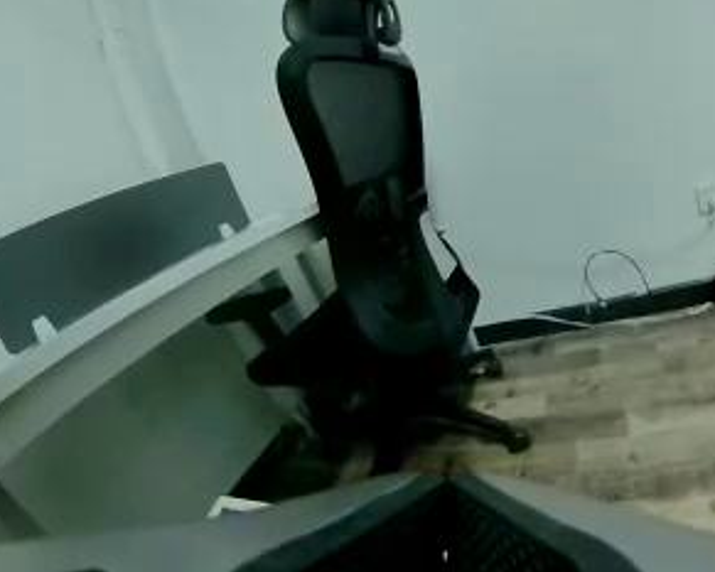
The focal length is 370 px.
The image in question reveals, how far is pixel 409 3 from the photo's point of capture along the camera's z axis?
94.6 centimetres

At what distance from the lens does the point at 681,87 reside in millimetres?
705

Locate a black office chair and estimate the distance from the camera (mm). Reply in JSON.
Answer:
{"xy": [369, 212], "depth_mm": 764}

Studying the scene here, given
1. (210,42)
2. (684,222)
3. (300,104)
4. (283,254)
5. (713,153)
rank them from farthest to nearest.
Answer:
1. (210,42)
2. (684,222)
3. (713,153)
4. (283,254)
5. (300,104)

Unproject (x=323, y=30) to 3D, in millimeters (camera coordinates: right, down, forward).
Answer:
(-81, -463, 620)

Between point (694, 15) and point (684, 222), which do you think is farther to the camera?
point (684, 222)

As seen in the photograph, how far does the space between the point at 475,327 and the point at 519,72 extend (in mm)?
896

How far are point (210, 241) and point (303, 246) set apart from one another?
1.939ft

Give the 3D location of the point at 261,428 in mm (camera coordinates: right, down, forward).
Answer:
(-346, 489, 1277)

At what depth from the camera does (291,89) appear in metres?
0.541

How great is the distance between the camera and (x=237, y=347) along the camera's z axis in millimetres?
1283

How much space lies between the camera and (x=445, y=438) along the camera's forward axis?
103.4cm

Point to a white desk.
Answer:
(87,359)

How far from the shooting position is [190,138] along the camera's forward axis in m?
1.277

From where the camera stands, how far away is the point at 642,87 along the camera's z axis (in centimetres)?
76.3

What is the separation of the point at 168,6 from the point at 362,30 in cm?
107.0

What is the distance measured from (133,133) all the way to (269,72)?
1.551ft

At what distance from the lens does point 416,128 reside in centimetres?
89.5

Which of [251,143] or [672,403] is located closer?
[672,403]
